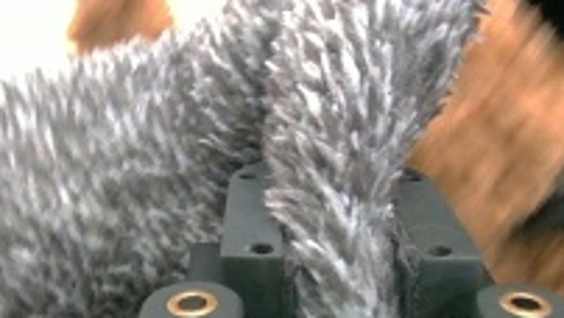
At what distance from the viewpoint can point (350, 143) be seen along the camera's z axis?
88 mm

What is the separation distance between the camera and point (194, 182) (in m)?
0.122

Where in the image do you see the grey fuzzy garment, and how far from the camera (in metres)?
(353, 207), 0.085 metres

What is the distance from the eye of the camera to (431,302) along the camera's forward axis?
0.269 ft

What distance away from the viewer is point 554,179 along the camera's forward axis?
180 millimetres

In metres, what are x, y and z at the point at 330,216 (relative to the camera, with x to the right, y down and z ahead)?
(0.007, 0.008, 0.084)

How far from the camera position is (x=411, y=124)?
0.096 metres

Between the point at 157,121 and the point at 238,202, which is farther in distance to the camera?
the point at 157,121

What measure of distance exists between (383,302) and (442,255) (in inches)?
0.47

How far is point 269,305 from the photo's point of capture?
0.081 m

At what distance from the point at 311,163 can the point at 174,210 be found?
0.137 feet

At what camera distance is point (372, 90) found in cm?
9.1

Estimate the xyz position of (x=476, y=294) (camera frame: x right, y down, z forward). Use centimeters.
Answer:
(2.5, 1.7, 7.6)

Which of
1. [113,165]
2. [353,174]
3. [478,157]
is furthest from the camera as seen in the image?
[478,157]

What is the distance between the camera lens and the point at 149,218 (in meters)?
0.118

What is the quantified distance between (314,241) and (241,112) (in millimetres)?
45
